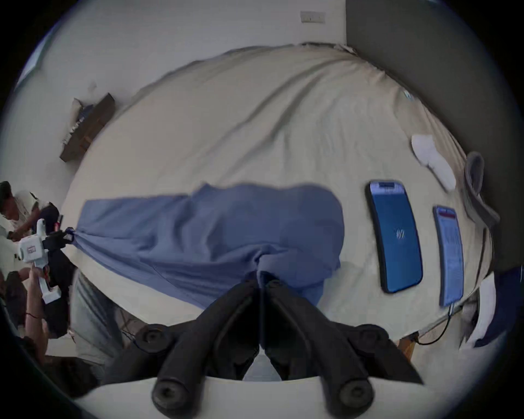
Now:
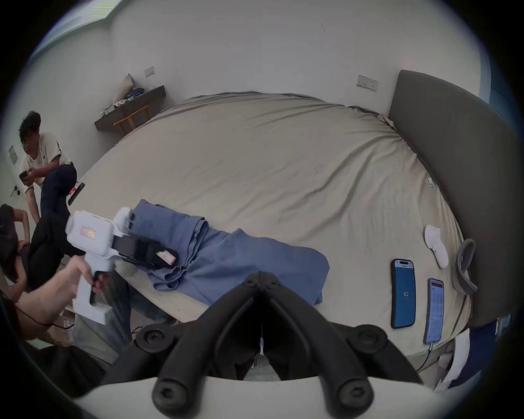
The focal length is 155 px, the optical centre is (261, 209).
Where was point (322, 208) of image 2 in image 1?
[248, 140]
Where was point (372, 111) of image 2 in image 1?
[326, 43]
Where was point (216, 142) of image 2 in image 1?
[150, 121]
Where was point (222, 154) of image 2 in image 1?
[153, 130]
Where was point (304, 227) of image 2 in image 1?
[222, 169]
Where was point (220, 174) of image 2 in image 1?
[149, 149]
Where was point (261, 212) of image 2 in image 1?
[178, 170]
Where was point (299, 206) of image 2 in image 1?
[218, 148]
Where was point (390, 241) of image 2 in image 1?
[358, 159]
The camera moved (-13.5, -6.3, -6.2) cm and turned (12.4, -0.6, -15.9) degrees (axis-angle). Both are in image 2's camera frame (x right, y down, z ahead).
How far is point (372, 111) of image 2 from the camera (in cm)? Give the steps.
Match in image 1: (326, 43)
Lens distortion: too large to triangulate
Depth ≈ 90.6 cm
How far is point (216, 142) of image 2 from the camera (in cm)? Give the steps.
Match in image 1: (150, 121)
Lens distortion: too large to triangulate
Depth ≈ 54.7 cm
